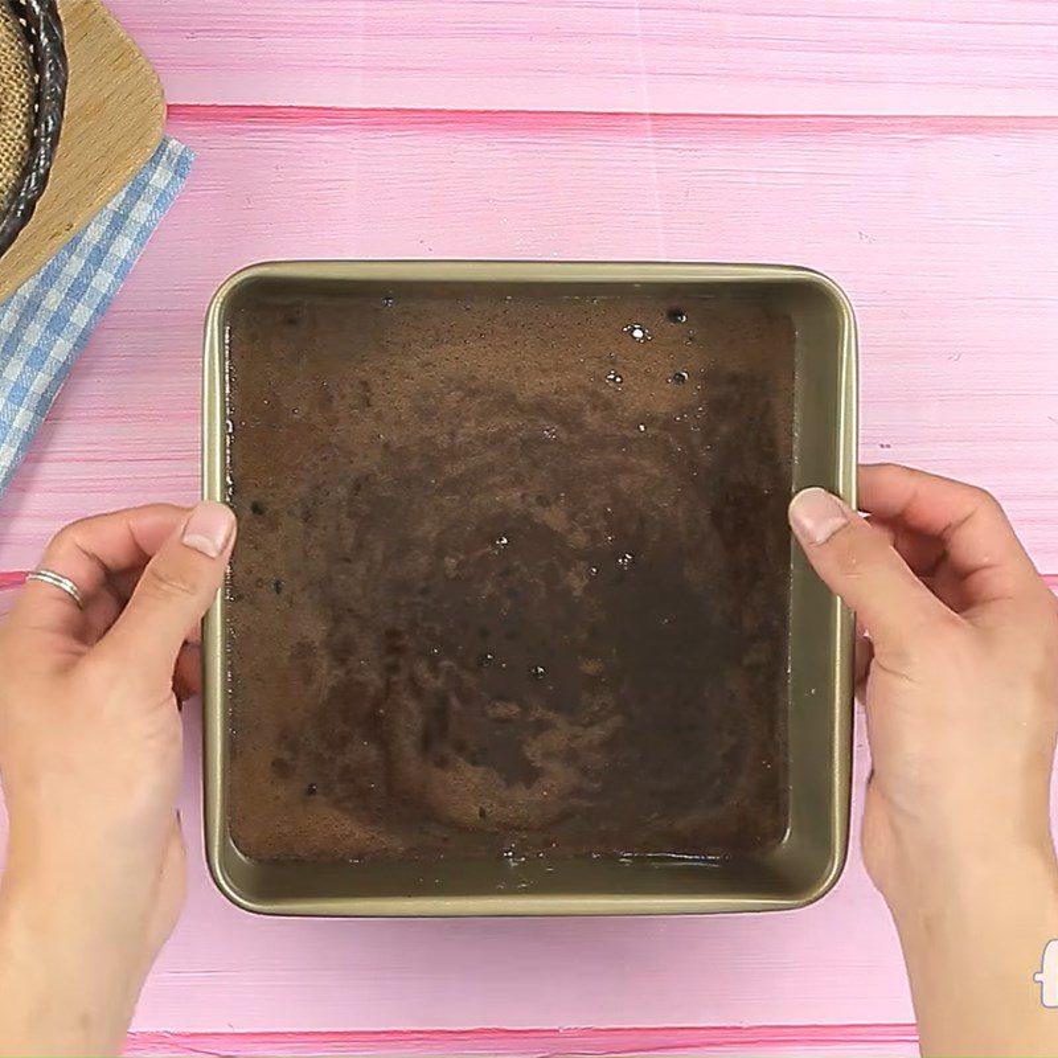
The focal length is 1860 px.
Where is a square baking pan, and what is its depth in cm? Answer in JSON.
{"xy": [802, 606], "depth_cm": 64.7}
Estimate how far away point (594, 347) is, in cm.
64.2
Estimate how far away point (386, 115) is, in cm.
70.0
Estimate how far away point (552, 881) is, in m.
0.65
